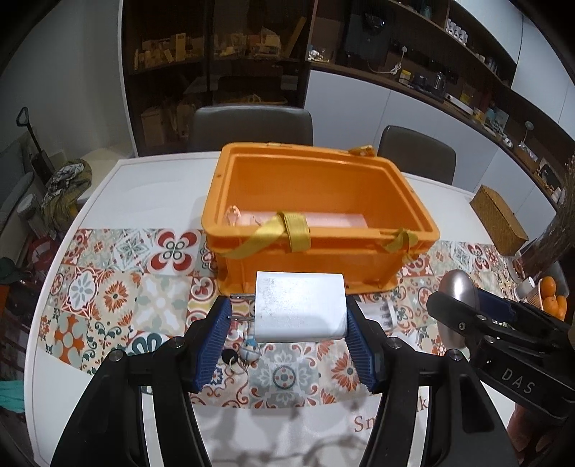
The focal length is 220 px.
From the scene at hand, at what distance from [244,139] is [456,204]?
0.731 metres

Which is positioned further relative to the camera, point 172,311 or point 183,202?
point 183,202

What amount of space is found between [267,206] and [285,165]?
0.090m

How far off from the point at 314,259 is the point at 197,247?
0.211 meters

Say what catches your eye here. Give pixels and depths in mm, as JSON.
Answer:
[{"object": "open orange plastic crate", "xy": [316, 200], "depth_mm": 405}, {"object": "white boxy charger plug", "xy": [300, 305], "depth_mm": 103}, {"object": "patterned tabletop", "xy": [107, 294], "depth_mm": 277}]

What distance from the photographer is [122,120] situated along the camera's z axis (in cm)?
99.1

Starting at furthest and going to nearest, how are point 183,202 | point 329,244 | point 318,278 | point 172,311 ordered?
point 183,202
point 172,311
point 329,244
point 318,278

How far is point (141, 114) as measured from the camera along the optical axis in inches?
32.41

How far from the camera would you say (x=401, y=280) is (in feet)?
1.201

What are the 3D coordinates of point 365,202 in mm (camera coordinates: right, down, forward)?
(160, -84, 415)

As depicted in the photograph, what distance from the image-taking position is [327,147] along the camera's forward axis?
96.6 centimetres

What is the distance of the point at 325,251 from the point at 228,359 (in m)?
0.185

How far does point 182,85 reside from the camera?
1169mm

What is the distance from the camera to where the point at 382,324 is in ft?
0.993

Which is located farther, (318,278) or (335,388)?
(335,388)

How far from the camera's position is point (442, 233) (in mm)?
472

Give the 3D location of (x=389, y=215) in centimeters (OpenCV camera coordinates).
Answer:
(17.8, -5.0, 34.6)

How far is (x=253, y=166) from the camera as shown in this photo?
0.336 m
